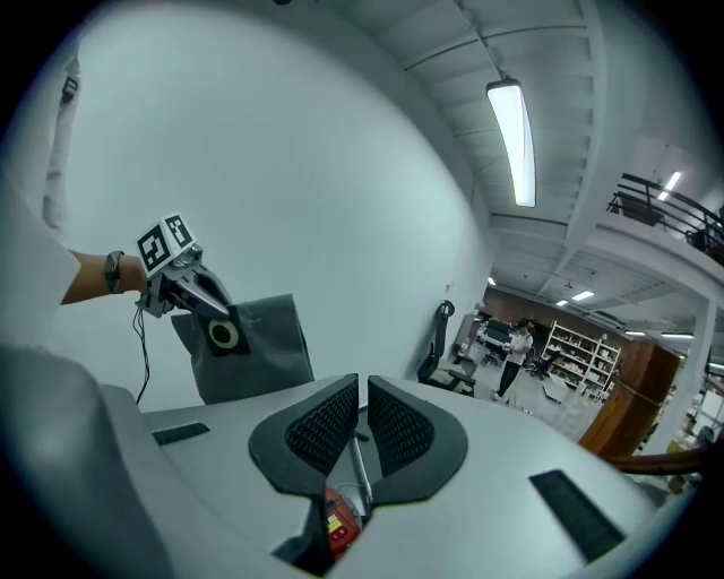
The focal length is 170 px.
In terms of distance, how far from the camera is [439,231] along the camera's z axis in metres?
1.230

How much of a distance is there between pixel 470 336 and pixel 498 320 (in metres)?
2.819

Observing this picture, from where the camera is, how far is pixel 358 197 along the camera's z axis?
728 millimetres

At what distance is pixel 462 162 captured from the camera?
1.200 m

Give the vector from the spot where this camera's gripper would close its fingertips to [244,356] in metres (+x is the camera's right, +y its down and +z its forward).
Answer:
(-0.206, 0.064, 0.150)

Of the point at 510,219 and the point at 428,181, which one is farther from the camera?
the point at 510,219

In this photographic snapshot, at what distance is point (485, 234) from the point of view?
204.3 centimetres

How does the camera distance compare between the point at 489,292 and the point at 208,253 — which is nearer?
the point at 208,253

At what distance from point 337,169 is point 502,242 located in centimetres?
358.8

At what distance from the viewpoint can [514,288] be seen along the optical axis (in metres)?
4.927

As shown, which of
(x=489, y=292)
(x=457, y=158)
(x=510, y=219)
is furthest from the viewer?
(x=489, y=292)

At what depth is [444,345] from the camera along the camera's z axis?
1.509 m

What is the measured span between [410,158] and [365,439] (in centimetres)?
190.8

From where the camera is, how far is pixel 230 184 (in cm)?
41.6

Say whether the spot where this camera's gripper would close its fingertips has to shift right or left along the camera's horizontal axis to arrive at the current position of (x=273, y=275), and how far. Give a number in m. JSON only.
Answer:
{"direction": "left", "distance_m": 0.343}

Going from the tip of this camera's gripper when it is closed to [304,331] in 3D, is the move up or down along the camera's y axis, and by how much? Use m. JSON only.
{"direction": "down", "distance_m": 0.141}

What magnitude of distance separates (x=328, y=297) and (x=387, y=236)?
46.1 centimetres

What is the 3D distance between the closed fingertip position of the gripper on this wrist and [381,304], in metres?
0.959

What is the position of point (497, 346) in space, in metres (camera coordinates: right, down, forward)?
(3.873, 1.624, 4.119)

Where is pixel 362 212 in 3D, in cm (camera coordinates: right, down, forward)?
(-0.9, -37.7, 76.8)

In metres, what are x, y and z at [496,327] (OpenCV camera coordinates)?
(3.749, 1.036, 4.109)

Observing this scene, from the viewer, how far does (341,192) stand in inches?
26.39

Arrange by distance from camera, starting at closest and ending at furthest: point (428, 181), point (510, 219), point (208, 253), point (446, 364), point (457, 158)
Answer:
1. point (208, 253)
2. point (428, 181)
3. point (457, 158)
4. point (446, 364)
5. point (510, 219)

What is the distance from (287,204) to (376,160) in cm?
49.4

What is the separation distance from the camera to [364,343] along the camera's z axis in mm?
1067

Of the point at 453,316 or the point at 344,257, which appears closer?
the point at 344,257

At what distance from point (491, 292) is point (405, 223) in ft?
21.063
